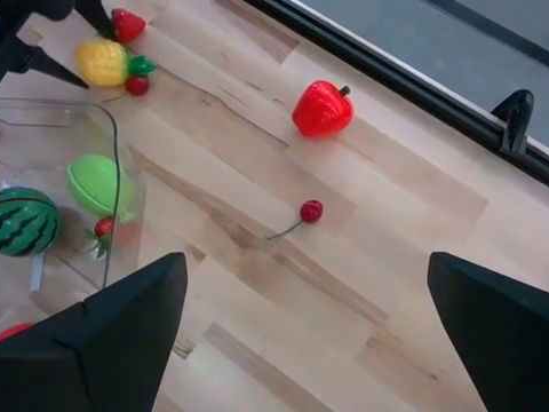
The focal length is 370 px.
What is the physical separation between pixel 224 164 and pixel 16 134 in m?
0.228

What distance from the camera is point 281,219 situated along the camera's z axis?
1.250ft

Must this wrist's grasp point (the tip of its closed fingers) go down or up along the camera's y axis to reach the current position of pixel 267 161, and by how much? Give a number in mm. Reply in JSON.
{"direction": "up", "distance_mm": 65}

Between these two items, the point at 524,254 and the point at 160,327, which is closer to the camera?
the point at 160,327

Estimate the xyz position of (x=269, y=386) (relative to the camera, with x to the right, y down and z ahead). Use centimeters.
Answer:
(-0.4, 16.2, 33.5)

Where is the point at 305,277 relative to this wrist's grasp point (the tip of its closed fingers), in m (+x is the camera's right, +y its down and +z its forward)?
(0.018, 0.052, 0.255)

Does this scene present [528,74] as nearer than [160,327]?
No

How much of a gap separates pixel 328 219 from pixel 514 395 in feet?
1.011

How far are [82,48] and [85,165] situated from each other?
13.1cm

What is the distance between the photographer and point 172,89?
16.65 inches

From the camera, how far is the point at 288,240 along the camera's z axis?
1.229 feet

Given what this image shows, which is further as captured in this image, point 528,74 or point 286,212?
point 528,74

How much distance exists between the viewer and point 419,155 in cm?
40.2

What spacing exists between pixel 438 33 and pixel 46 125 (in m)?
1.536

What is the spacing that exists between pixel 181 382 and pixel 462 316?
12.13 inches

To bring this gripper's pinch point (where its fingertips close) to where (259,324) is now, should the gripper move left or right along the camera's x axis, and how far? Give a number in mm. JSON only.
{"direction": "left", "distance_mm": 28}

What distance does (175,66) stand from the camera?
431 millimetres

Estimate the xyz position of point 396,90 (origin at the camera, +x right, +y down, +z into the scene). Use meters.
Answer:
(0.140, -0.132, 0.422)

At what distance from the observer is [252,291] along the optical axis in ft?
1.182

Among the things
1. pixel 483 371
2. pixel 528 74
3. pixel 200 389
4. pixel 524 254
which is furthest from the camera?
pixel 528 74

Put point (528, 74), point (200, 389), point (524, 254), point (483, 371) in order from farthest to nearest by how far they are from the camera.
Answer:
point (528, 74)
point (524, 254)
point (200, 389)
point (483, 371)

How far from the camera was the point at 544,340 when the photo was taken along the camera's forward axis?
2.61 inches

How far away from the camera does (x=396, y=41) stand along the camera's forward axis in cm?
146.2

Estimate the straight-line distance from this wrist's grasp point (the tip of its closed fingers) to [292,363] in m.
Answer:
0.265

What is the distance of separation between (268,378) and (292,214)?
0.512 ft

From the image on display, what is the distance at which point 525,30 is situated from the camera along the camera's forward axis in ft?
4.915

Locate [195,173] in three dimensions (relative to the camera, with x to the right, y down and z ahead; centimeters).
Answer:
(-8.3, -3.4, 39.5)
